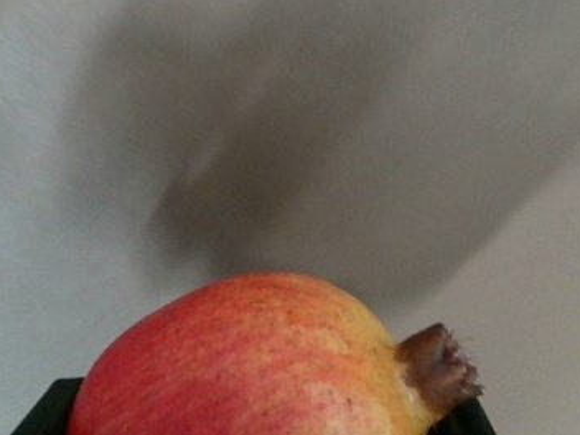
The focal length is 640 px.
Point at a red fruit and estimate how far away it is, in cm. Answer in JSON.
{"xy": [257, 416], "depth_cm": 11.3}
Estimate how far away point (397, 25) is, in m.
0.15
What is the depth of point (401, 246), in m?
0.18
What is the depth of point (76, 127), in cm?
15.4
